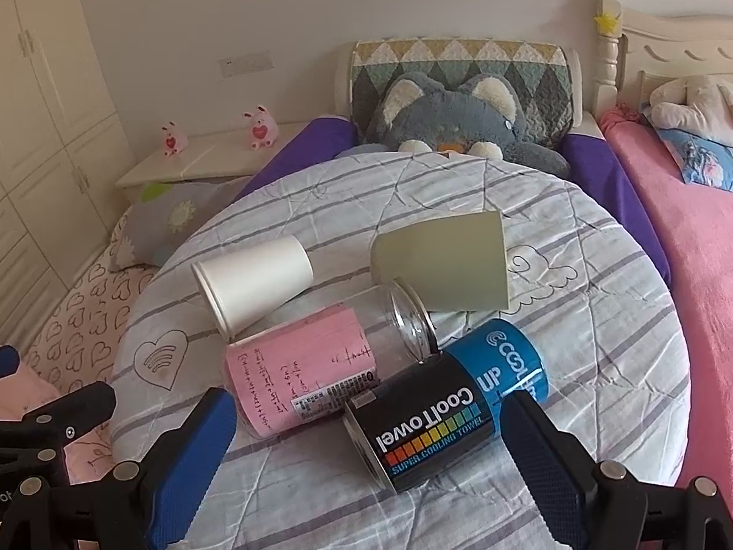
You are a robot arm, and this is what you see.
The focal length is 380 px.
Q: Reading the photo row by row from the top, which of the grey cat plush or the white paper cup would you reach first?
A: the grey cat plush
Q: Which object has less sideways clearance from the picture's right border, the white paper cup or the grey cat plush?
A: the grey cat plush
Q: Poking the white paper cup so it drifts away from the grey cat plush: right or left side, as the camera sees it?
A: right
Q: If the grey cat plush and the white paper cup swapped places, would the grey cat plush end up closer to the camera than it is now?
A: yes
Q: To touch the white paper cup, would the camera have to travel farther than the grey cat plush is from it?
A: no
